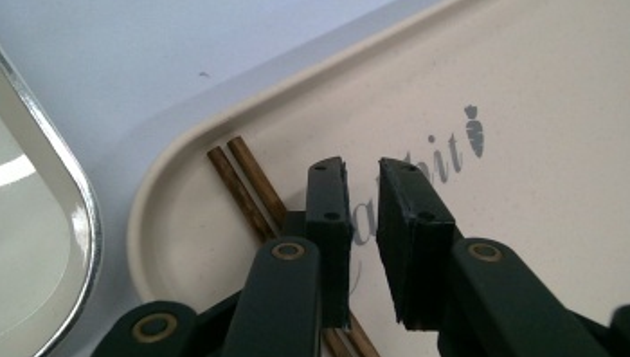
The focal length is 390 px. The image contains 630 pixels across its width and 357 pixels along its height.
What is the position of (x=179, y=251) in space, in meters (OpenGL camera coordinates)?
(-0.036, -0.020, -0.105)

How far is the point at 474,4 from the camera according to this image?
15.2cm

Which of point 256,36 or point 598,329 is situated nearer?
point 598,329

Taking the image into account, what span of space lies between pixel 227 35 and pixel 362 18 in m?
0.05

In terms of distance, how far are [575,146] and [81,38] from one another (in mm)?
192

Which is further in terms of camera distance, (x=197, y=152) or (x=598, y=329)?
(x=197, y=152)

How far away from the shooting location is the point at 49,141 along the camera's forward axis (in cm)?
8.8

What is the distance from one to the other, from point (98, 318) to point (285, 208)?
57 millimetres

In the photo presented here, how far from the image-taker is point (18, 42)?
0.10m

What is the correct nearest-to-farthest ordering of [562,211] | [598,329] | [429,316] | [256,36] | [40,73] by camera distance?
1. [598,329]
2. [429,316]
3. [40,73]
4. [256,36]
5. [562,211]

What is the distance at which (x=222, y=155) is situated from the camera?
111mm

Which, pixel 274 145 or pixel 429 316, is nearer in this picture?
pixel 429 316

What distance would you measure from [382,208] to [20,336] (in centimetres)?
9.1

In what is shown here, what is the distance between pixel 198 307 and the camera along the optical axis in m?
0.10

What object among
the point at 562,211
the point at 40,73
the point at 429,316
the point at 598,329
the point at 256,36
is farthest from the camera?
the point at 562,211

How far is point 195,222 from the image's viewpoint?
0.354ft

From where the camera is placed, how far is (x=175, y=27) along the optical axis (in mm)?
116

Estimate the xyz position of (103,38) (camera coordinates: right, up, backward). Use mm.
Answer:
(-58, 38, -108)

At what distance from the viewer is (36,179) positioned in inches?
3.84

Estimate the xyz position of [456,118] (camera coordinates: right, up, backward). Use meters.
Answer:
(0.053, 0.023, -0.147)

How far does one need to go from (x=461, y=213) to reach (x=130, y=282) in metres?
0.11

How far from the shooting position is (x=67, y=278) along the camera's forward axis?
97mm
